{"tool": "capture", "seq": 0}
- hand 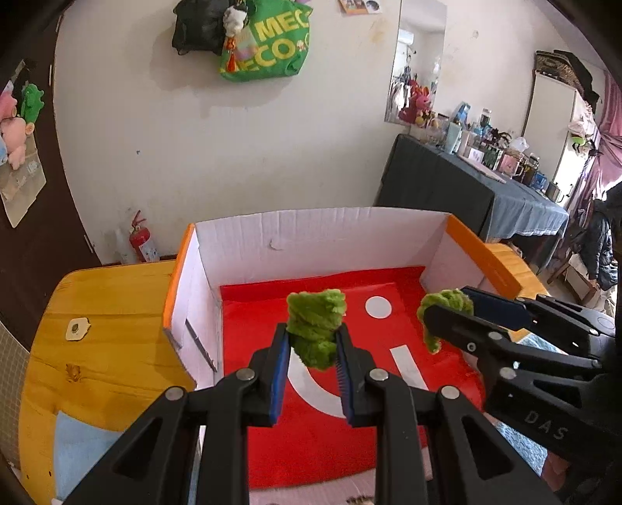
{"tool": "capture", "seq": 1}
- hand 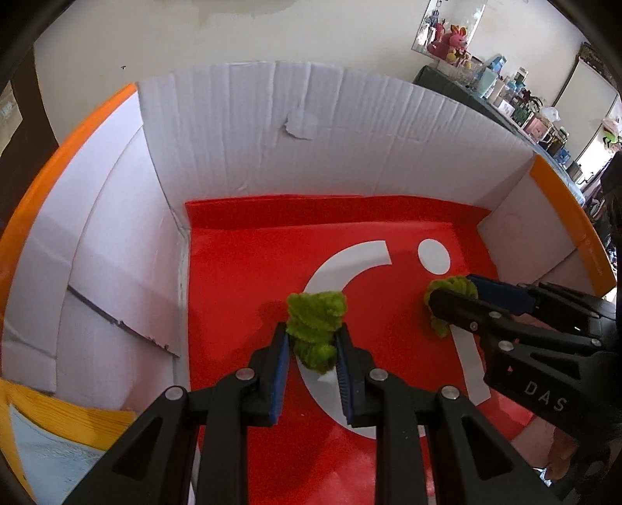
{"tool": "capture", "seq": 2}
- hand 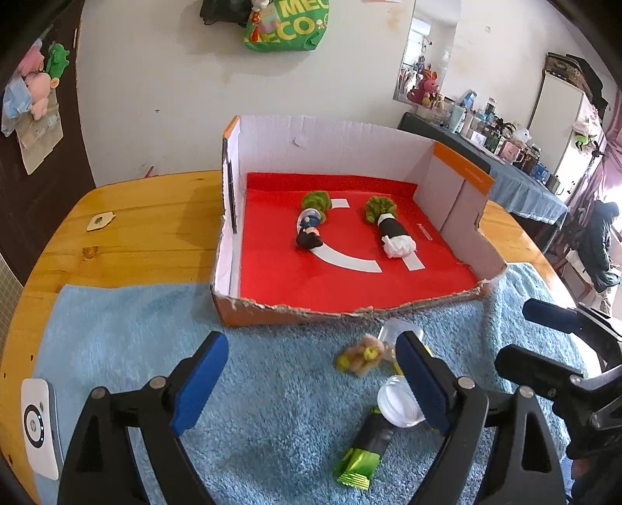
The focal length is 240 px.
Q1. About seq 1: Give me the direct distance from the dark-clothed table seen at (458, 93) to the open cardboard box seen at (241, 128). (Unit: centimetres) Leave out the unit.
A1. 98.7

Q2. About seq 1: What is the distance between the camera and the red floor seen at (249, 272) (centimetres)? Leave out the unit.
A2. 14.3

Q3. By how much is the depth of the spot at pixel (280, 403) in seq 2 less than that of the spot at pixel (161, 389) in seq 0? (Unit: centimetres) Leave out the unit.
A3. 4.0

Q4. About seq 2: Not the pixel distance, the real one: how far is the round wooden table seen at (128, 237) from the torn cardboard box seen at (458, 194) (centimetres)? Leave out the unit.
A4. 42.3

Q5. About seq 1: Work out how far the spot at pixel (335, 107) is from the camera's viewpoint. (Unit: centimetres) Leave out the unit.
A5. 10.7

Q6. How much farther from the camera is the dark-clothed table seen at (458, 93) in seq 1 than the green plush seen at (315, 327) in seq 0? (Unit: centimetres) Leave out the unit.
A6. 49.1

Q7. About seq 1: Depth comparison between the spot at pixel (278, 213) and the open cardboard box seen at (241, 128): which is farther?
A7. spot at pixel (278, 213)

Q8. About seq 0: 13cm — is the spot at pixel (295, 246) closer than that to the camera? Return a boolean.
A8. false

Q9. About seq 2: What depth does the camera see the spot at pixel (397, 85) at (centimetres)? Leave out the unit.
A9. 92.5

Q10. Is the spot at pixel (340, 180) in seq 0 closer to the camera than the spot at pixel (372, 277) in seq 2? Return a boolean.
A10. false

